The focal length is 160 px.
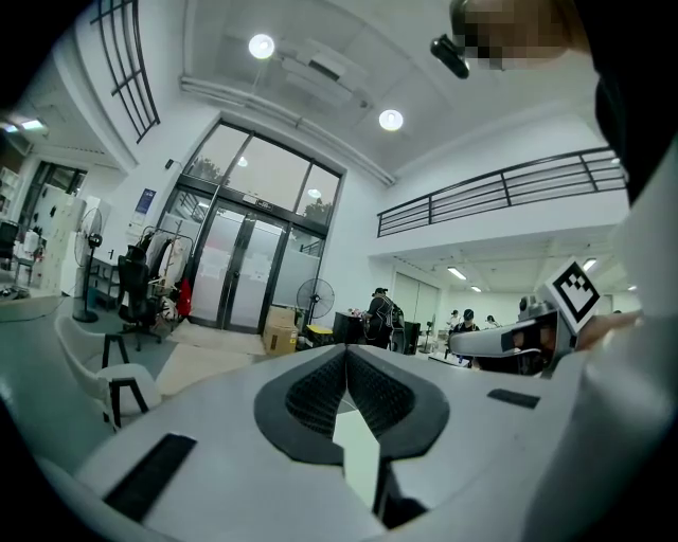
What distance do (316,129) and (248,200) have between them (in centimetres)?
230.1

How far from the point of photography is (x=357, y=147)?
370.5 cm

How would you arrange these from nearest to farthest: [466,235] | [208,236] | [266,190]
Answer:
[466,235] → [208,236] → [266,190]

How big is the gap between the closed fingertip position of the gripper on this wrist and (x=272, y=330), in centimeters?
265.9

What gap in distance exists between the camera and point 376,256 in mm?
4131

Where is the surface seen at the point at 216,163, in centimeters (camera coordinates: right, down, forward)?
(-269.2, -223.5, 249.6)

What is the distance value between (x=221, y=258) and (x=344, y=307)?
2.817m

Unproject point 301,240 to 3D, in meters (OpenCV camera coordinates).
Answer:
(-0.949, -0.626, 3.518)

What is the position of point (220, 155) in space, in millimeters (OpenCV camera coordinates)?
(-2672, -2480, 2533)

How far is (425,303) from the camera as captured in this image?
5.747m

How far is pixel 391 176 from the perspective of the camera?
4.157 meters

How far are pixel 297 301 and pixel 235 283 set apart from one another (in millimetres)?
1270

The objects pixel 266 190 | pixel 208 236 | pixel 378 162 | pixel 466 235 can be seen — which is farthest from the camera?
pixel 378 162

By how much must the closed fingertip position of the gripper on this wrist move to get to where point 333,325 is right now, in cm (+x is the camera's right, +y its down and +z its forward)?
(-23.8, 123.8, 336.5)

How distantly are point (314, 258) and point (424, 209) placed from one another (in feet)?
8.922

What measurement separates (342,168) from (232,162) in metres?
2.695

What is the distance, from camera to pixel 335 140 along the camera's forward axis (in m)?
3.280

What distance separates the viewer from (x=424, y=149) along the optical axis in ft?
10.525

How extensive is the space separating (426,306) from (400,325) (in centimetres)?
392.0

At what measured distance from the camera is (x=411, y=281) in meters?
5.273

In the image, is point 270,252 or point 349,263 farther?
point 349,263

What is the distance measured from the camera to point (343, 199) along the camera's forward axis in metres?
3.824

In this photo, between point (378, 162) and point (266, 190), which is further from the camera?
point (378, 162)

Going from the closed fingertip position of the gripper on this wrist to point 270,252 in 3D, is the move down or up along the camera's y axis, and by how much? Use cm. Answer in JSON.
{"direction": "up", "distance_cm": 38.5}

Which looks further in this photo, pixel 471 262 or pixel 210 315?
pixel 471 262

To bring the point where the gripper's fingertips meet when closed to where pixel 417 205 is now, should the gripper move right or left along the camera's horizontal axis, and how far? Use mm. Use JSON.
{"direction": "right", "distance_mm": 1684}

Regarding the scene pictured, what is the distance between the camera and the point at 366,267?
410.5cm
